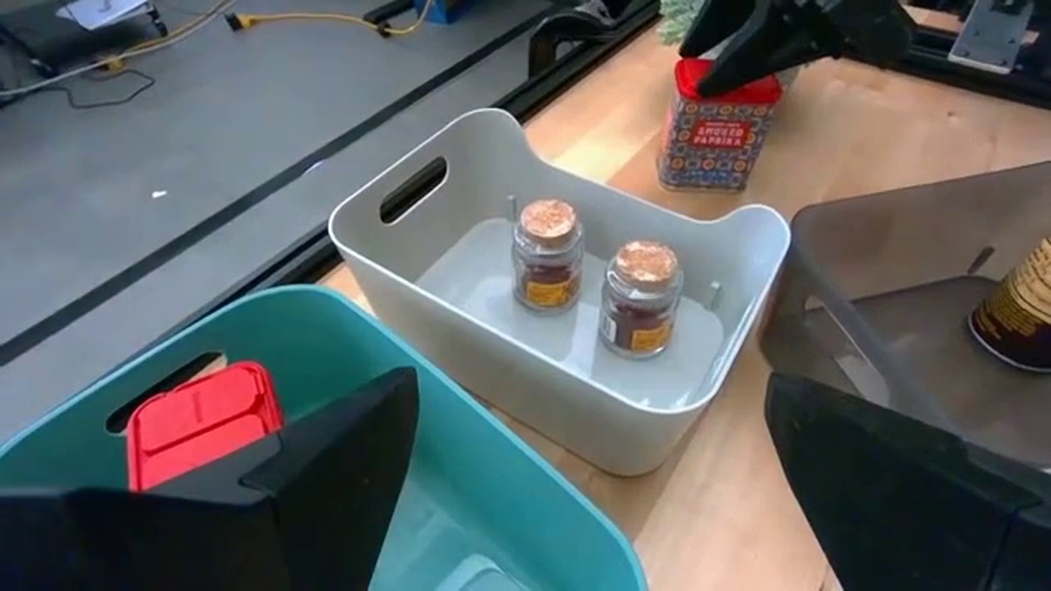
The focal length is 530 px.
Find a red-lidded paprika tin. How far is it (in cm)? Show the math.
Location: (716, 125)
Edges: (667, 120), (764, 138)
Size in the image = sqrt((764 - 667)**2 + (138 - 120)**2) = 99 px
Actual size ~ 6.7 cm
Depth = focal length * actual size / size in the image = 530 * 6.7 / 99 = 35.9 cm
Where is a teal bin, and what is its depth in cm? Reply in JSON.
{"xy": [498, 527], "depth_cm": 22.9}
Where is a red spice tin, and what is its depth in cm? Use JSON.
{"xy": [199, 421], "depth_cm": 18.2}
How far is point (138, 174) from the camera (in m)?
1.81
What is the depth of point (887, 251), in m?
0.30
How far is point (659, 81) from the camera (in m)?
0.50
